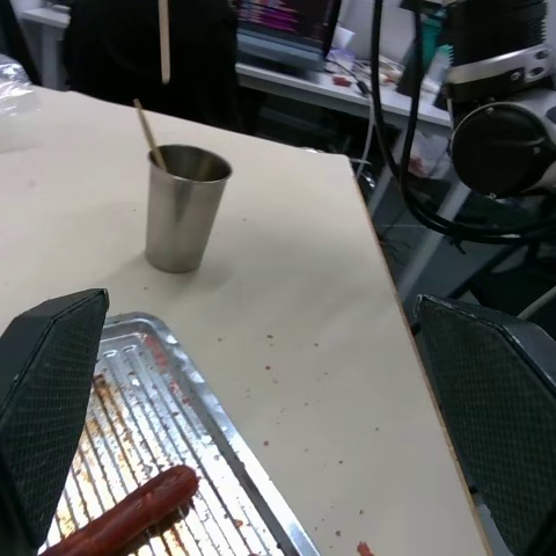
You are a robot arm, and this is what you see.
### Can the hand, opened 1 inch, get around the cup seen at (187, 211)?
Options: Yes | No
No

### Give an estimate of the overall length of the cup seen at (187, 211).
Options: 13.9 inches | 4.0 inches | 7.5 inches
4.0 inches

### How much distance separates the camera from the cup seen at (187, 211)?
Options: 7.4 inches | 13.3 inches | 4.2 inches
13.3 inches

